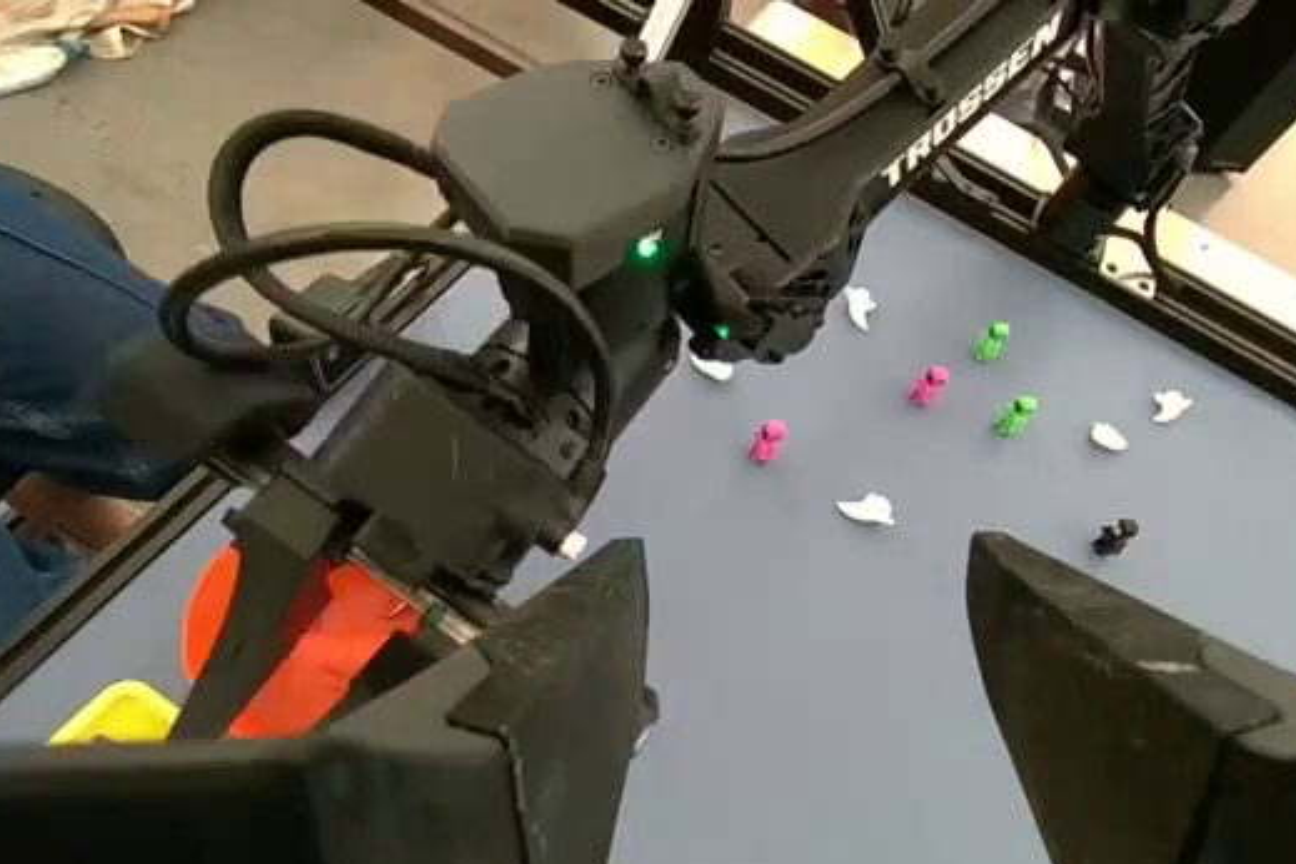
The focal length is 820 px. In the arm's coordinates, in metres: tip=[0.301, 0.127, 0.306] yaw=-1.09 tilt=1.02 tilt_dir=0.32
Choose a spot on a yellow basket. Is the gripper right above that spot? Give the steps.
Yellow basket: at (126, 715)
Spot straight below the gripper: below the picture
Error right in the picture ≈ -0.174 m
Error up in the picture ≈ 0.048 m
Picture right, in the arm's axes = (cos(yaw), sin(yaw)) = (cos(-1.09), sin(-1.09)) = (0.462, -0.887)
Picture up, in the arm's axes = (-sin(yaw), cos(yaw)) = (0.887, 0.462)
Move = error right * picture right + error up * picture up = -0.174 * (0.462, -0.887) + 0.048 * (0.887, 0.462) = (-0.038, 0.177) m
Target = tip + move = (0.301, 0.127) + (-0.038, 0.177) = (0.263, 0.304) m
Distance to move = sqrt((-0.038)^2 + 0.177^2) = 0.181 m
Lined up (within 0.02 m)? 0.181 >= 0.02, so no
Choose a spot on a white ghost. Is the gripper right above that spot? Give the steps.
White ghost: at (870, 510)
Spot straight below the gripper: below the picture
Error right in the picture ≈ 0.157 m
Error up in the picture ≈ 0.218 m
Picture right, in the arm's axes = (cos(yaw), sin(yaw)) = (cos(-1.09), sin(-1.09)) = (0.462, -0.887)
Picture up, in the arm's axes = (-sin(yaw), cos(yaw)) = (0.887, 0.462)
Move = error right * picture right + error up * picture up = 0.157 * (0.462, -0.887) + 0.218 * (0.887, 0.462) = (0.266, -0.039) m
Target = tip + move = (0.301, 0.127) + (0.266, -0.039) = (0.567, 0.088) m
Distance to move = sqrt(0.266^2 + (-0.039)^2) = 0.269 m
Lined up (within 0.02 m)? 0.269 >= 0.02, so no
